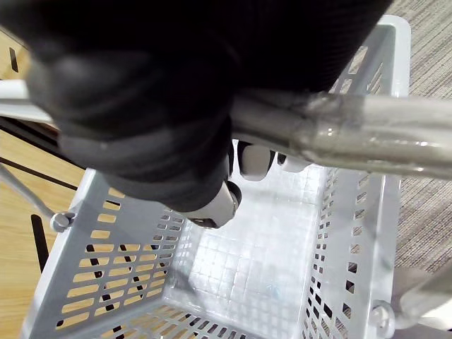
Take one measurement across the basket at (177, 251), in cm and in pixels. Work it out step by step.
Physical size ≈ 27.0 cm
Edge pixels: (51, 251), (394, 251)
Apparent size = 394 - 51 = 343 px
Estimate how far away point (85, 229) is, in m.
0.208
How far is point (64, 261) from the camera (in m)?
0.194
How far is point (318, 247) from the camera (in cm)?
29.4
